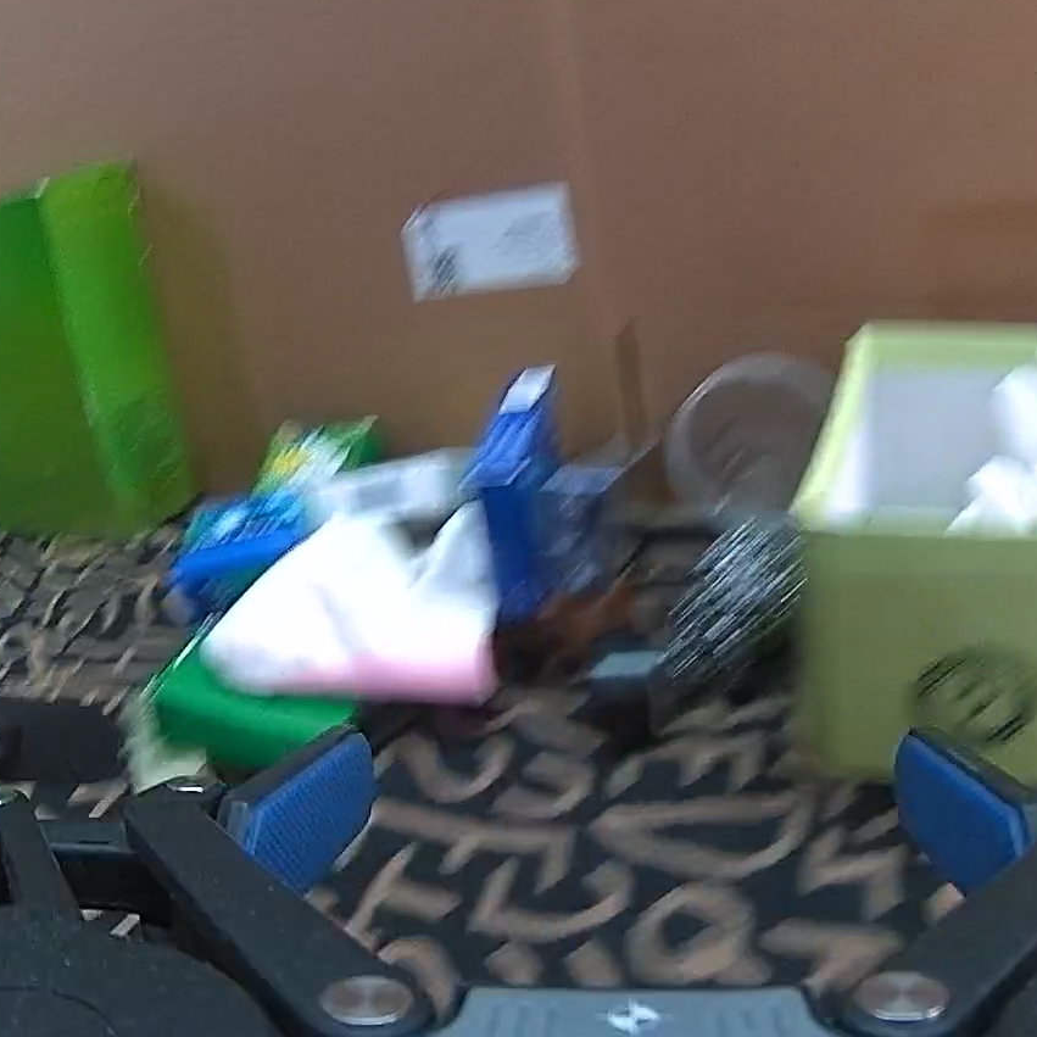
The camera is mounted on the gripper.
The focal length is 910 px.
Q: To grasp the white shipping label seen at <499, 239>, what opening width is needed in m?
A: Roughly 0.046m
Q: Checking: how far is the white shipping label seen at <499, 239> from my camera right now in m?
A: Roughly 0.407m
